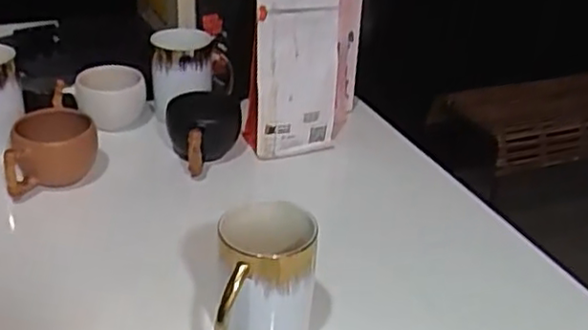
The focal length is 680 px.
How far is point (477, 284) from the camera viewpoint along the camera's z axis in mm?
688

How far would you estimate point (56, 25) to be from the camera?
1025mm

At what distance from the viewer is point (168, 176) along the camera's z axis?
745 millimetres

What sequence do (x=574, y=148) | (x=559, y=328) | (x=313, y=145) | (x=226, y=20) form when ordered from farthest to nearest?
1. (x=574, y=148)
2. (x=226, y=20)
3. (x=313, y=145)
4. (x=559, y=328)

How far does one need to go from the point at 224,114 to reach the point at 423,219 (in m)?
0.249

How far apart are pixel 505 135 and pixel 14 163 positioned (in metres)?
1.662

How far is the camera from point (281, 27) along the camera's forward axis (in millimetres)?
738

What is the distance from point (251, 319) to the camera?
0.487m

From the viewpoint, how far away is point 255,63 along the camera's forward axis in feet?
2.462

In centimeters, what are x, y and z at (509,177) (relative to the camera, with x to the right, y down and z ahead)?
(64.5, 3.7, 202.6)

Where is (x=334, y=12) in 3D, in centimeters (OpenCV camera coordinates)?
(4.4, -16.7, 74.3)

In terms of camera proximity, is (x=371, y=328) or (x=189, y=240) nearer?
(x=189, y=240)

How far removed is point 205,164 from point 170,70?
4.71 inches

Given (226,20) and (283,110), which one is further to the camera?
(226,20)

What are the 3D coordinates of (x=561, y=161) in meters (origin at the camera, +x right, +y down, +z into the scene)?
(0.791, -0.011, 1.995)

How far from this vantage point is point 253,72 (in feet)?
2.530

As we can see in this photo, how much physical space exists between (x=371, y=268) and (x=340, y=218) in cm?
6.9

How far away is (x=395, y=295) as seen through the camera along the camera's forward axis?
72.2 centimetres

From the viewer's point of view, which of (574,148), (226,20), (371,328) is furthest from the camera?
(574,148)

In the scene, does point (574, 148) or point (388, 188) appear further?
point (574, 148)

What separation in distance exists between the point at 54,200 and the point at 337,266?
1.003ft

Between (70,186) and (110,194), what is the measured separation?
0.138 ft

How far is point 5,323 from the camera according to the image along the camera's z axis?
57.4 cm
